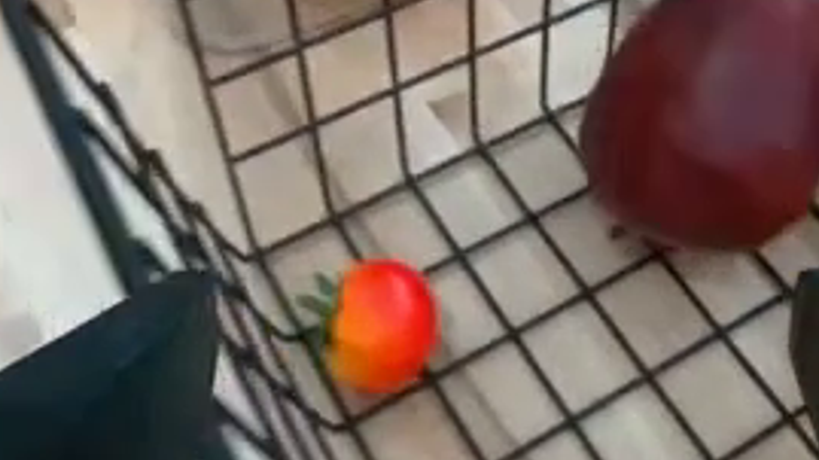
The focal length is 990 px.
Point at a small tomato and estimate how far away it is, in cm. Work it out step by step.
Position in the image: (379, 321)
Edges: (348, 263), (402, 392)
Apparent size = sqrt((402 - 348)**2 + (392 - 263)**2) = 140 px
Physical size ~ 3.5 cm
Depth = focal length * physical size / apparent size = 990 * 3.5 / 140 = 24.8 cm
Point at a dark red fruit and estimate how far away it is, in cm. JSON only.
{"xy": [723, 99], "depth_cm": 25.1}
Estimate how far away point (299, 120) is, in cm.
31.5
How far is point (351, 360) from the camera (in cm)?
24.3
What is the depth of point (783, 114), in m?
0.250
